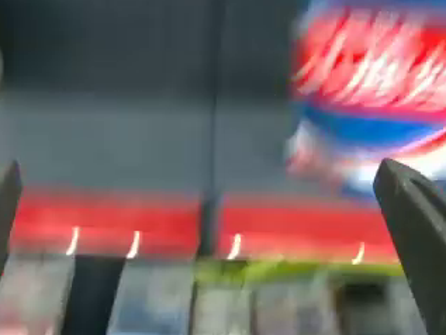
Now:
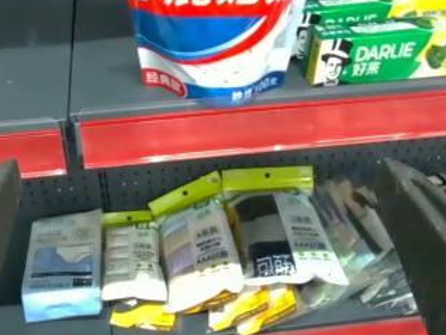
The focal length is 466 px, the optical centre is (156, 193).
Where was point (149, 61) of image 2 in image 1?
[302, 150]
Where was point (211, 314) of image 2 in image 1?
out of view
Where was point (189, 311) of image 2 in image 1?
out of view
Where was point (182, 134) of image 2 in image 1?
[329, 235]
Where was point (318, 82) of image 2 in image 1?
out of view
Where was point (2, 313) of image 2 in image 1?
out of view
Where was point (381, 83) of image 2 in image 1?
out of view
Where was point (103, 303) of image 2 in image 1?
out of view
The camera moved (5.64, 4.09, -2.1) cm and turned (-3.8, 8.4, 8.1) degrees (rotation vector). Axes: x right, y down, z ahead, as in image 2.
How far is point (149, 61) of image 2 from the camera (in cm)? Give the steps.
In image 1: (302, 150)
Lens distortion: small
With the camera's turn undone = (302, 150) rotated by (3.8, -8.4, -8.1) degrees = (222, 106)
Disparity in x = 222 - 149 = 73 px
Pixels from centre = 222 - 156 = 66 px
Depth = (focal length · move right - pixels from centre · move ahead) / disparity = (466 · 5.64 - 66 · (-2.1)) / 73 = (2628.24 - (-138.6)) / 73 = 2766.84 / 73 = 37.9 cm
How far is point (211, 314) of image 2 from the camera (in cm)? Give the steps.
In image 1: out of view, so can't triangulate
Depth by eye ≈ 70.2 cm
